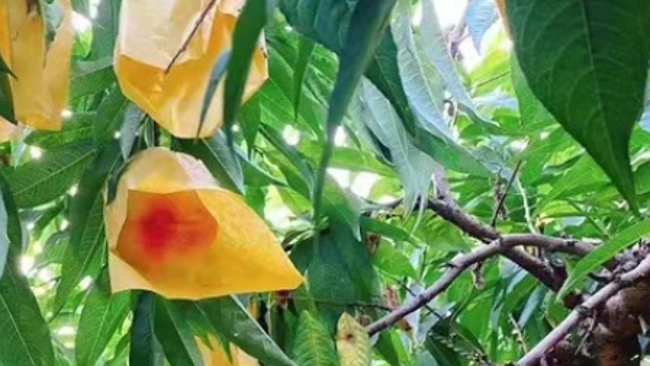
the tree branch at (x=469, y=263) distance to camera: 1629 millimetres
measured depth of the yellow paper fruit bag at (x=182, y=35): 1126 millimetres
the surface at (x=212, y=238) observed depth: 1177 millimetres
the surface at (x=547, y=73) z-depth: 855 millimetres
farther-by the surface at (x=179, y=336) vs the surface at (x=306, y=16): 305 millimetres
